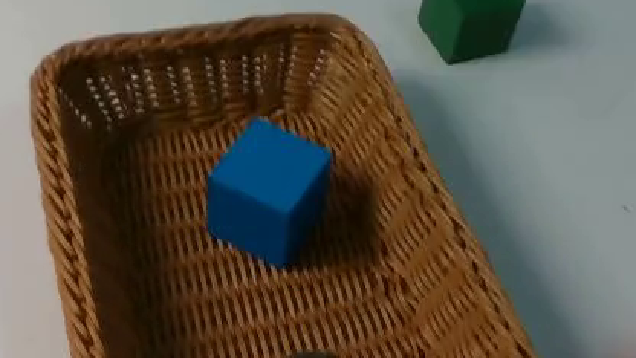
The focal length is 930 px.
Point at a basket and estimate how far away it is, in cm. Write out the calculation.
Position in the image: (454, 265)
Opposite edges: (62, 301), (468, 229)
Size in the image = sqrt((468 - 62)**2 + (301 - 229)**2) = 412 px
Physical size ~ 20.0 cm
Distance = focal length * physical size / size in the image = 930 * 20.0 / 412 = 45.1 cm
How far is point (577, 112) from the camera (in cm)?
63.8
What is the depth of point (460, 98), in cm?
63.4
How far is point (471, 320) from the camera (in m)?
0.458
